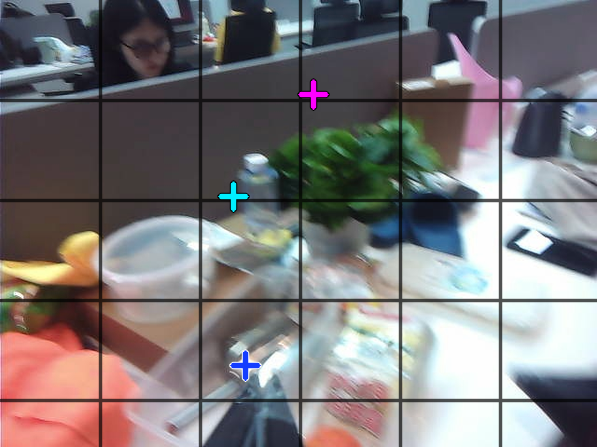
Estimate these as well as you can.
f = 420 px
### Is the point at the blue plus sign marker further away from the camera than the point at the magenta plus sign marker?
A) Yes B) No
B

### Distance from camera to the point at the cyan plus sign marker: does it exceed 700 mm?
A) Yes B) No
A

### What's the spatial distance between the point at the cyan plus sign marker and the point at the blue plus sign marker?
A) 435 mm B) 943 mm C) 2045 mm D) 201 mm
A

